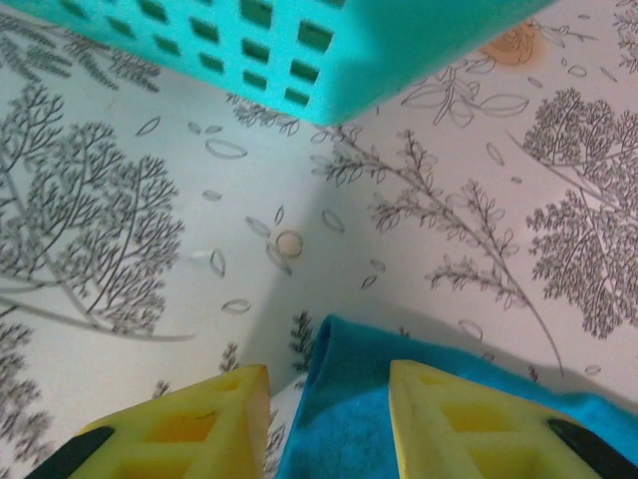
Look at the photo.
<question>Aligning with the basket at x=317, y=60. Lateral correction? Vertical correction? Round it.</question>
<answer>Left by 0 centimetres; up by 7 centimetres</answer>
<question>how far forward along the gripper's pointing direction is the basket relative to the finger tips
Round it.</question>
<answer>Approx. 1 centimetre</answer>
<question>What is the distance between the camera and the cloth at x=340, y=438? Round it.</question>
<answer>Approx. 10 centimetres</answer>
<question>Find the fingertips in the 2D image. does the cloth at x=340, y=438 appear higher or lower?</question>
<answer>Lower</answer>
